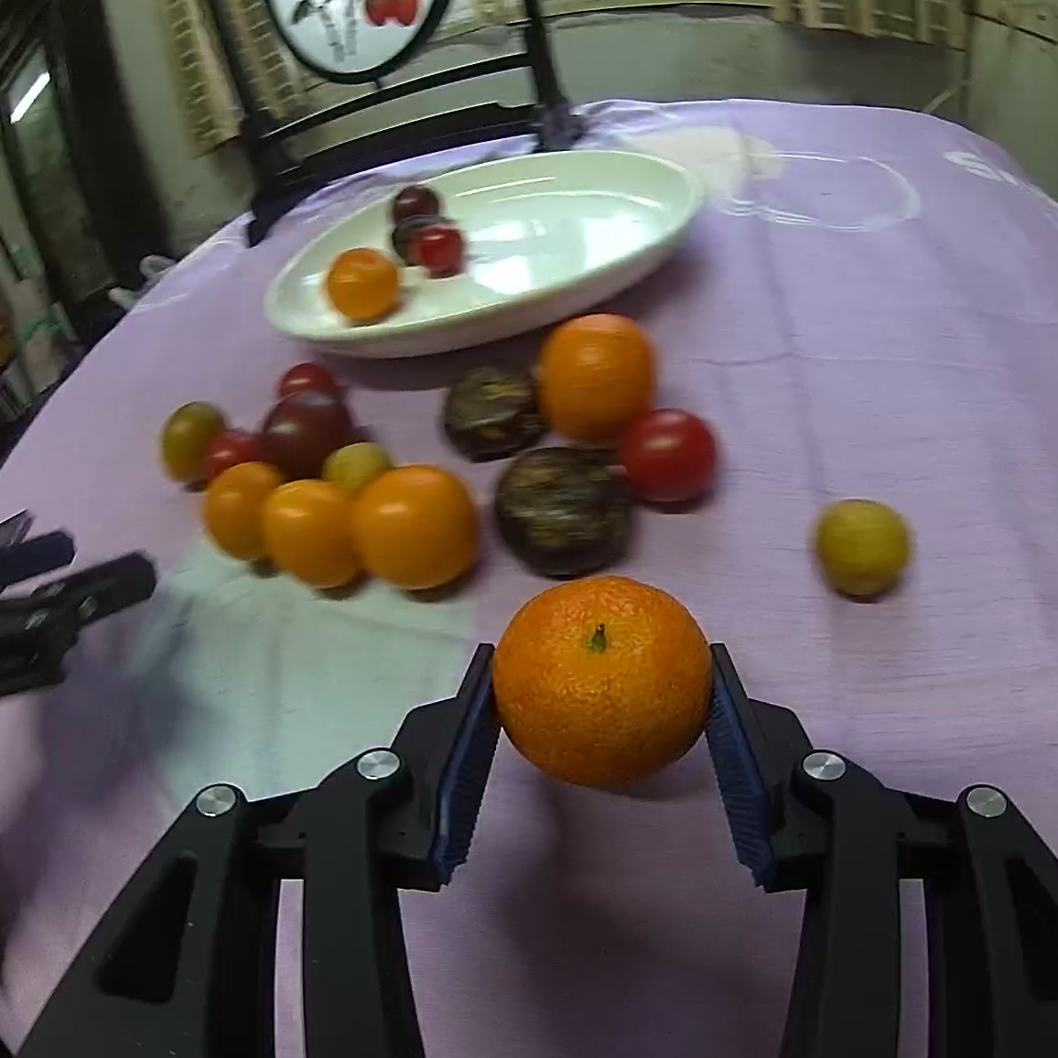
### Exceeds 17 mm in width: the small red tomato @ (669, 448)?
yes

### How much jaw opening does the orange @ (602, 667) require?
about 41 mm

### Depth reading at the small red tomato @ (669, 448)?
about 165 mm

